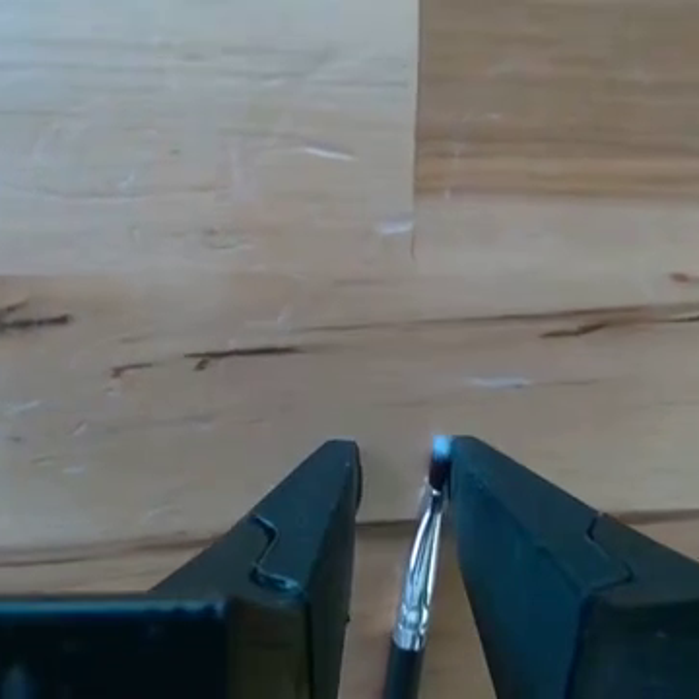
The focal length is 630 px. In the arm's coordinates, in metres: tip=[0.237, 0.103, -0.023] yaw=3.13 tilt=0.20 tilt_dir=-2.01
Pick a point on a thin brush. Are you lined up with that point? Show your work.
Thin brush: at (416, 581)
Spot straight below the gripper: (412, 459)
Gap right in the picture: about -0.001 m
Gap up in the picture: about -0.019 m
Picture right, in the arm's axes = (cos(yaw), sin(yaw)) = (cos(3.13), sin(3.13)) = (-1.000, 0.012)
Picture up, in the arm's axes = (-sin(yaw), cos(yaw)) = (-0.012, -1.000)
Move = gap right * picture right + gap up * picture up = -0.001 * (-1.000, 0.012) + (-0.019) * (-0.012, -1.000) = (0.001, 0.019) m
New position = tip + move = (0.237, 0.103) + (0.001, 0.019) = (0.238, 0.122) m
Distance to move = sqrt(0.001^2 + 0.019^2) = 0.019 m
Lined up (within 0.02 m)? 0.019 < 0.02, so yes
